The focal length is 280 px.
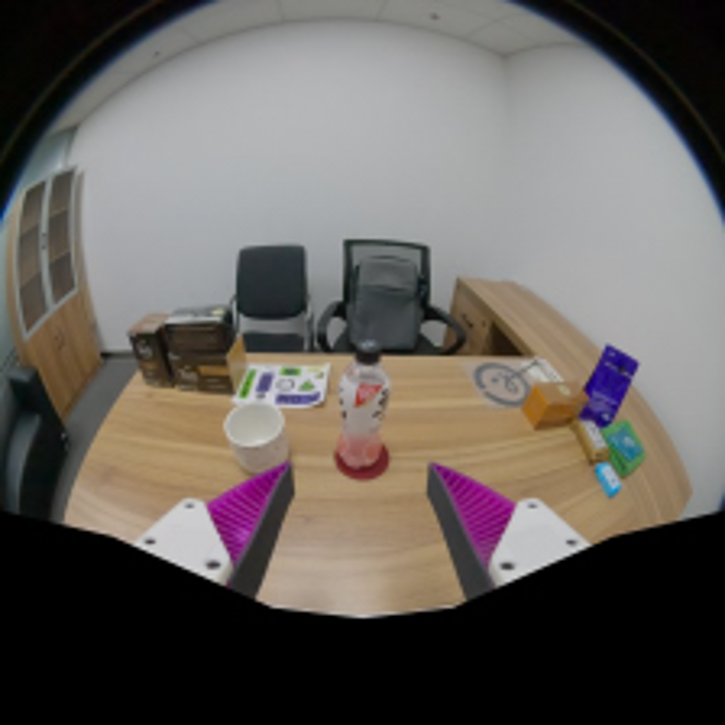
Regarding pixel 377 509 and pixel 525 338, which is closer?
pixel 377 509

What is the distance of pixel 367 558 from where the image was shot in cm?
30.3

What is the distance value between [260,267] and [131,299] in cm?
120.1

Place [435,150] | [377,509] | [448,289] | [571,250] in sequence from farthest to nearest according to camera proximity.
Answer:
[448,289], [435,150], [571,250], [377,509]

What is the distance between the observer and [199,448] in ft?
1.377

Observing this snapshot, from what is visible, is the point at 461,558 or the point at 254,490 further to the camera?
the point at 254,490

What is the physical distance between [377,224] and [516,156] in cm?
105.5

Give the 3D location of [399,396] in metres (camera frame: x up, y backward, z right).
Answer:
(-0.072, -0.579, 0.076)

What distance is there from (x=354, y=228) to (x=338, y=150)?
1.617ft

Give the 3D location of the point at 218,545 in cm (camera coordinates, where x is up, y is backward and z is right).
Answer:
(-5.9, -6.6, -4.6)

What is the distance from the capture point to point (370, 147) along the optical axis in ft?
4.107

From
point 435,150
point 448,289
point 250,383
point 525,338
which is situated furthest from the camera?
point 448,289

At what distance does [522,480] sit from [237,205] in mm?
1771

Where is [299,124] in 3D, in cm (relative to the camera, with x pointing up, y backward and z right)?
(132.3, -112.0, -35.5)

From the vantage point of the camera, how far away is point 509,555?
62mm

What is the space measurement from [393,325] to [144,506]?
1.124 meters

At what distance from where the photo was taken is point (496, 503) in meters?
0.098

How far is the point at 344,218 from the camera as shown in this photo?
148.3cm

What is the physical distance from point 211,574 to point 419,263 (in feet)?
4.581

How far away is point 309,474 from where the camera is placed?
1.353ft

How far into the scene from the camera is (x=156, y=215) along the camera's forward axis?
4.086 ft

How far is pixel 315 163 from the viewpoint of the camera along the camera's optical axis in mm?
1278
